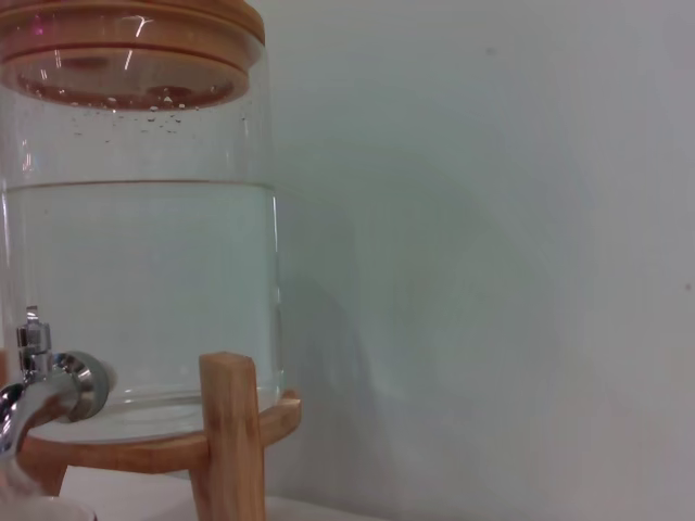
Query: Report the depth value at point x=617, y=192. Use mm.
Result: 382 millimetres, roughly.
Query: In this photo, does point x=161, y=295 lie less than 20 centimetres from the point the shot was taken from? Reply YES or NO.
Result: NO
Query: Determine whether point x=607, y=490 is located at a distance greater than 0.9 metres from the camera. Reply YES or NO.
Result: NO
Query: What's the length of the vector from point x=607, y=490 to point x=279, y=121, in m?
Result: That's roughly 0.339 metres.
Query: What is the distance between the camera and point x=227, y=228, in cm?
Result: It's about 34.4 centimetres away.
